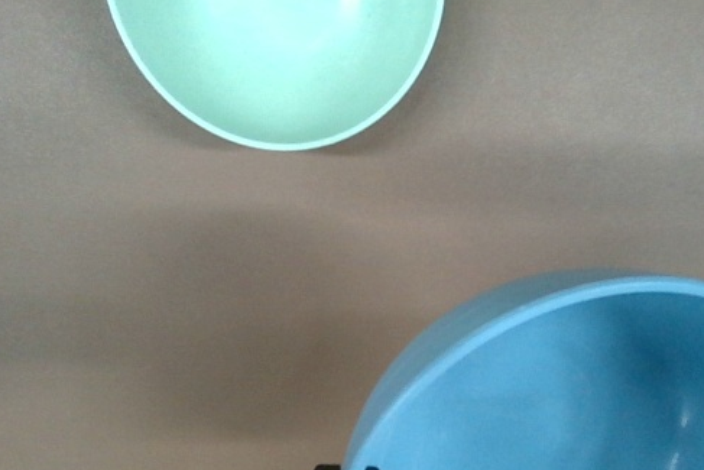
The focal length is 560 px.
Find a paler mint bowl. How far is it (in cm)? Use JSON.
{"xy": [275, 42], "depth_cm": 27.0}
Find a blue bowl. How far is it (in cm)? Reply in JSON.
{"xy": [609, 444], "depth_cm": 18.7}
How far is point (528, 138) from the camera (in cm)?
30.8
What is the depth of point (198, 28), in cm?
25.6
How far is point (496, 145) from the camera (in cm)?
30.7
